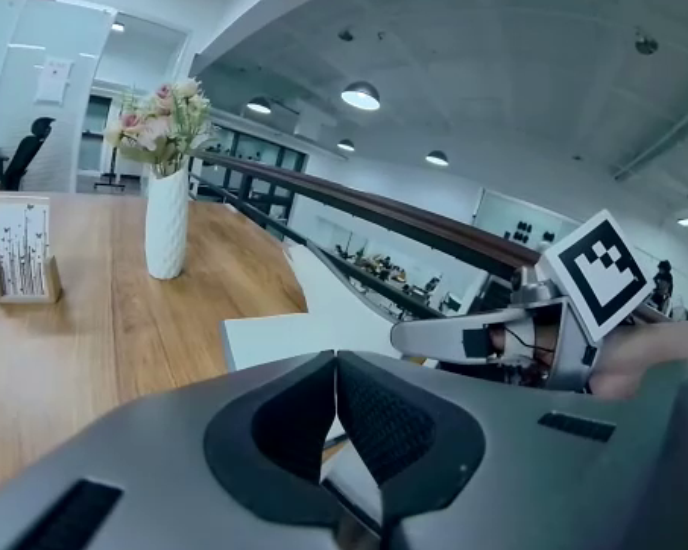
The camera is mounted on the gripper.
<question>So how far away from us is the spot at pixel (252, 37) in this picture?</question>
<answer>About 8.1ft.</answer>
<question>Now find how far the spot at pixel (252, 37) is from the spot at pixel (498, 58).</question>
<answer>About 12.9ft.</answer>
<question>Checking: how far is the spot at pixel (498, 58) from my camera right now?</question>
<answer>About 6.5ft.</answer>
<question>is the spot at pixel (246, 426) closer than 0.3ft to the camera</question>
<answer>Yes.</answer>
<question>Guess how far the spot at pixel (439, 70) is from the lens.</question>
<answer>About 8.8ft.</answer>
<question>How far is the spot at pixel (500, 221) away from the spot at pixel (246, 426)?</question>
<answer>About 21.2ft.</answer>
